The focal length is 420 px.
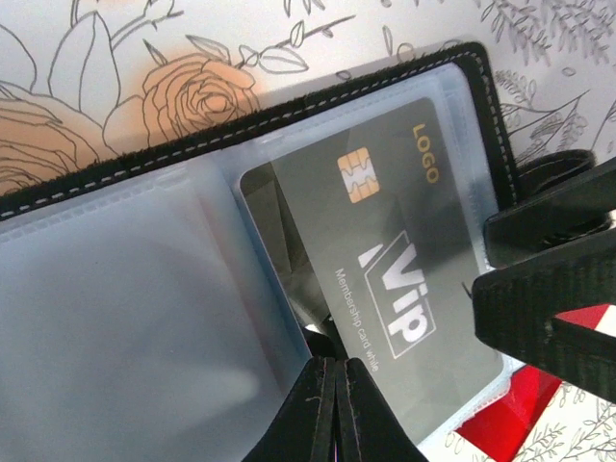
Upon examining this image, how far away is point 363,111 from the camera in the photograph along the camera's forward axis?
0.10m

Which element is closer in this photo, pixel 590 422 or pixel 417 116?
pixel 417 116

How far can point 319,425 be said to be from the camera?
0.07 meters

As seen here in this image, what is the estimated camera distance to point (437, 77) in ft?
0.36

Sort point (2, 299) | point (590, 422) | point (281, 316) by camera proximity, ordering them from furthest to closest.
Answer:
point (590, 422) → point (281, 316) → point (2, 299)

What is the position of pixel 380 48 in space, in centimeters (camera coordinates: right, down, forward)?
(1.9, -4.8, 10.8)

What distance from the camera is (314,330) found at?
10.0 cm

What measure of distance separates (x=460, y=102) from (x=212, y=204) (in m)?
0.07

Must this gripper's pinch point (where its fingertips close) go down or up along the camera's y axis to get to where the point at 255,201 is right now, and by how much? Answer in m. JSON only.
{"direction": "up", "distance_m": 0.041}

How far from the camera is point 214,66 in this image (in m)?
0.09

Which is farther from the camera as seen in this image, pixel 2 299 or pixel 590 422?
pixel 590 422

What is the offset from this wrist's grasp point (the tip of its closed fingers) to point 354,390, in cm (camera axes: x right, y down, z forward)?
(0.2, -0.6, -2.1)

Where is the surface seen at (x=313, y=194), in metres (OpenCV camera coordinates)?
(0.001, -0.008, 0.096)

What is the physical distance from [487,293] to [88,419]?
0.08 m

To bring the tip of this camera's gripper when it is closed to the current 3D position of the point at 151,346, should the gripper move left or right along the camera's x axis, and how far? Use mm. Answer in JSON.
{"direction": "left", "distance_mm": 39}

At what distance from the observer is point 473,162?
0.12 metres

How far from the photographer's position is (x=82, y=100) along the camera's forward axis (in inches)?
3.41

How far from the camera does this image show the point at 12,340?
78mm

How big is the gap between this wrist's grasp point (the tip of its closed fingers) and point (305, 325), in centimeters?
1.4

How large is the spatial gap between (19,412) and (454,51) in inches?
5.14

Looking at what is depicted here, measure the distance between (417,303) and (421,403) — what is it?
0.03m

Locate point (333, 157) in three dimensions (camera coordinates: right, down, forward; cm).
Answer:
(0.6, -1.7, 9.7)

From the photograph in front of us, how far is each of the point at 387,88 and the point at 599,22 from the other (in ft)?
0.29

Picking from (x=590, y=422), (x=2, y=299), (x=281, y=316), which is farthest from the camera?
(x=590, y=422)

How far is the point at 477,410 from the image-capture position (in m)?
0.12
